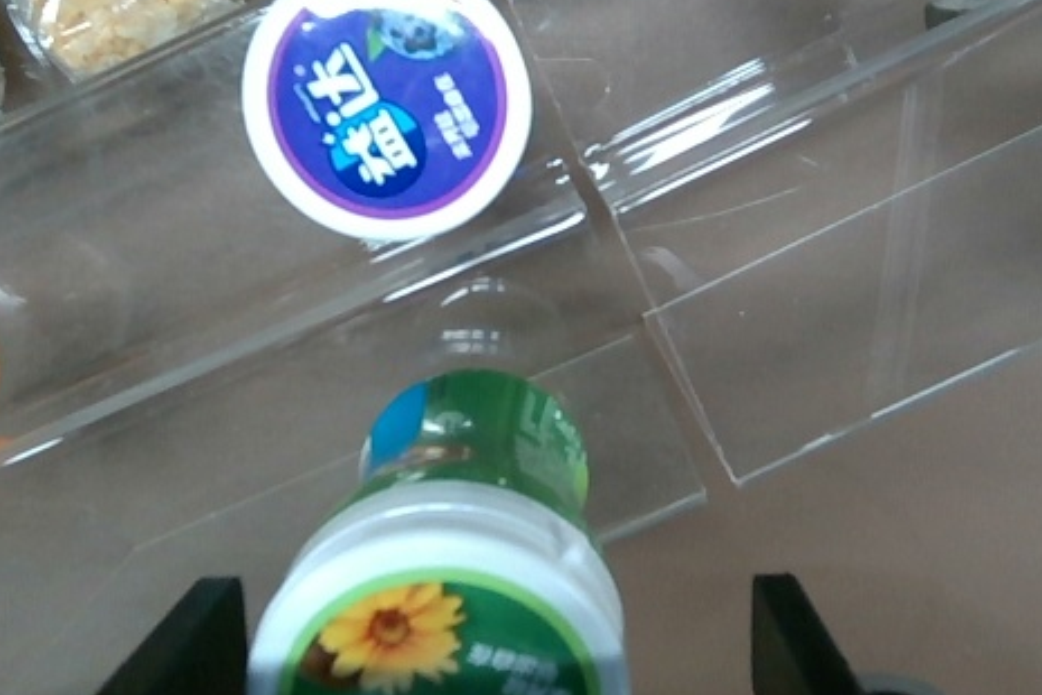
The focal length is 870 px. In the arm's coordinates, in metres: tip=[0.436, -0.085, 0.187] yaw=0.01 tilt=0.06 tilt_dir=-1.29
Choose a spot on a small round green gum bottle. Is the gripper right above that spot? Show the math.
Small round green gum bottle: at (442, 669)
Where the gripper would land: (507, 585)
Error right in the picture ≈ -0.007 m
Error up in the picture ≈ 0.007 m (measured parallel to the ground, though from here the point appears below the landing spot)
Picture right, in the arm's axes = (cos(yaw), sin(yaw)) = (cos(0.01), sin(0.01)) = (1.000, 0.010)
Picture up, in the arm's axes = (-sin(yaw), cos(yaw)) = (-0.010, 1.000)
Move = error right × picture right + error up × picture up = -0.007 × (1.000, 0.010) + 0.007 × (-0.010, 1.000) = (-0.007, 0.007) m
Target = tip + move = (0.436, -0.085) + (-0.007, 0.007) = (0.429, -0.078) m
Length of the move = √((-0.007)² + 0.007²) = 0.010 m
Lined up (within 0.02 m)? 0.010 < 0.02, so yes
